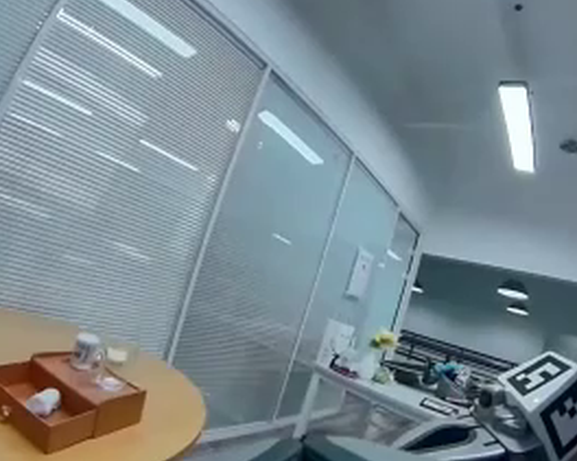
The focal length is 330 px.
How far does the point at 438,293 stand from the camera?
5.70 meters

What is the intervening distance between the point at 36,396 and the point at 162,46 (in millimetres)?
1564

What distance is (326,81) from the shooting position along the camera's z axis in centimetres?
240.1

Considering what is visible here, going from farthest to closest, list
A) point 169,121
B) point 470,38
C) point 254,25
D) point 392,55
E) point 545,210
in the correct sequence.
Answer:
point 545,210
point 392,55
point 470,38
point 254,25
point 169,121

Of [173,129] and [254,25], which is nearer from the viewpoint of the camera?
[173,129]

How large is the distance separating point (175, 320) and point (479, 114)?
3365 millimetres

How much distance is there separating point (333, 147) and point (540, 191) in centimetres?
281.7

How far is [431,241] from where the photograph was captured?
13.452ft

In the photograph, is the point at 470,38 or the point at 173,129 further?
the point at 470,38

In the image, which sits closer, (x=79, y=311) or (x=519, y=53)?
(x=79, y=311)

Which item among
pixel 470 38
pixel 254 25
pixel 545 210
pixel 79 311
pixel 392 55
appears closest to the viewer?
pixel 79 311

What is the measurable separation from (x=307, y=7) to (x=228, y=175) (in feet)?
4.65

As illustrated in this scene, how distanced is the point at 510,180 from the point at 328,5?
3005 mm

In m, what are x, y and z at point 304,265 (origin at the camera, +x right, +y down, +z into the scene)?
(0.123, 0.262, 2.442)

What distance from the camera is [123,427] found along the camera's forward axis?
1.909 feet

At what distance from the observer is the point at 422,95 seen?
314.7 centimetres

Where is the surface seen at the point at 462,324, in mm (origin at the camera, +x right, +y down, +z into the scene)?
(3134, 1643, 5308)

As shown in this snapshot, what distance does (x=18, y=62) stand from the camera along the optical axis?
1029mm

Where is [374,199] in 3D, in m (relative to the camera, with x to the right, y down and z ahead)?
(0.833, -0.305, 3.122)

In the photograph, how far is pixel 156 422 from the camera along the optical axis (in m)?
0.66

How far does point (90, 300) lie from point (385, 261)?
114.49 inches

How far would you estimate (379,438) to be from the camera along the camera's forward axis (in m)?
2.69

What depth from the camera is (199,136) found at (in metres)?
1.69
